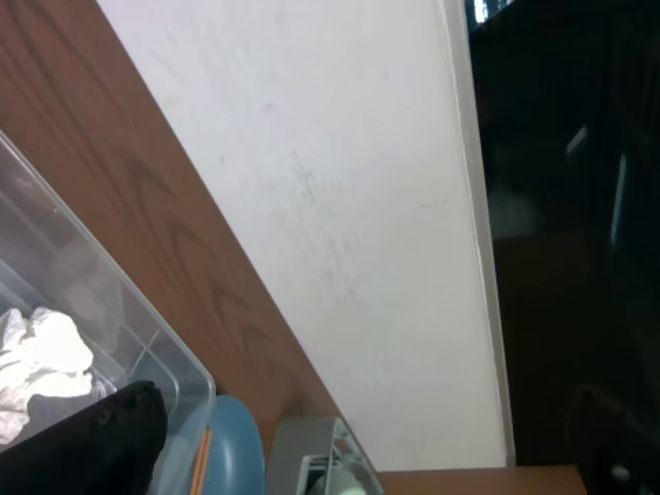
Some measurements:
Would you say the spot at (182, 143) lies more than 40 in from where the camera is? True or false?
false
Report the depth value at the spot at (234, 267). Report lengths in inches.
27.5 in
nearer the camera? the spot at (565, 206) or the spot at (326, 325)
the spot at (565, 206)
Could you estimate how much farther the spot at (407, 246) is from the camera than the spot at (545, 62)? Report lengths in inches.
7.5 in
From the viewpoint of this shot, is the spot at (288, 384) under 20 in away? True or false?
false
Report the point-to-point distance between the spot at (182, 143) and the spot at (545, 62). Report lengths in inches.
18.4 in
